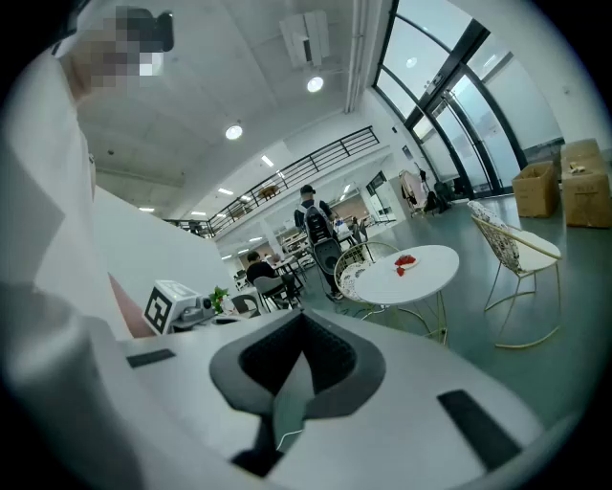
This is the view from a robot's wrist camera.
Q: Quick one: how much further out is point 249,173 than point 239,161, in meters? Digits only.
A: 1.2
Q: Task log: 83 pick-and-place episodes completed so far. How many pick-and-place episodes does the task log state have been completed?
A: The task log states that 83 pick-and-place episodes have been completed.
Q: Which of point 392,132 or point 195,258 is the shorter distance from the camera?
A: point 195,258
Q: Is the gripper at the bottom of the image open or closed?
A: Slightly open
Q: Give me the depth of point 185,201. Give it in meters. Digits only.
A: 5.7
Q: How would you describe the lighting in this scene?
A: The space is brightly lit by ceiling lights and daylight from tall windows.
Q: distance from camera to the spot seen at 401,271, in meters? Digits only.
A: 0.6
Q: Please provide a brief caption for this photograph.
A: Wide-angle gripper view of a bright indoor workspace
